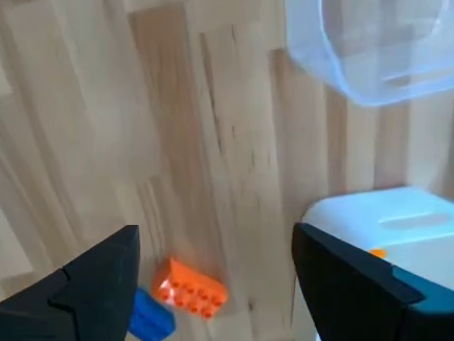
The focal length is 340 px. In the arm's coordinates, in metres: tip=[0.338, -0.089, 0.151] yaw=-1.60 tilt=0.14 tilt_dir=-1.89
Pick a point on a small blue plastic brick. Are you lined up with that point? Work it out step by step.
Small blue plastic brick: at (152, 320)
Going straight down, the gripper lands at: (172, 120)
Gap right in the image: about -0.022 m
Gap up in the image: about -0.184 m
Image right, in the arm's axes = (cos(yaw), sin(yaw)) = (cos(-1.60), sin(-1.60)) = (-0.029, -1.000)
Image up, in the arm's axes = (-sin(yaw), cos(yaw)) = (1.000, -0.029)
Move = gap right * image right + gap up * image up = -0.022 * (-0.029, -1.000) + (-0.184) * (1.000, -0.029) = (-0.183, 0.027) m
New position = tip + move = (0.338, -0.089) + (-0.183, 0.027) = (0.155, -0.062) m
Distance to move = sqrt((-0.183)^2 + 0.027^2) = 0.185 m
Lined up (within 0.02 m)? 0.185 >= 0.02, so no
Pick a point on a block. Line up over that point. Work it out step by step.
Block: at (184, 289)
Going straight down, the gripper lands at: (172, 120)
Gap right in the image: about 0.007 m
Gap up in the image: about -0.147 m
Image right, in the arm's axes = (cos(yaw), sin(yaw)) = (cos(-1.60), sin(-1.60)) = (-0.029, -1.000)
Image up, in the arm's axes = (-sin(yaw), cos(yaw)) = (1.000, -0.029)
Move = gap right * image right + gap up * image up = 0.007 * (-0.029, -1.000) + (-0.147) * (1.000, -0.029) = (-0.147, -0.003) m
New position = tip + move = (0.338, -0.089) + (-0.147, -0.003) = (0.191, -0.092) m
Distance to move = sqrt((-0.147)^2 + (-0.003)^2) = 0.147 m
Lined up before the move (within 0.02 m)? 0.147 >= 0.02, so no
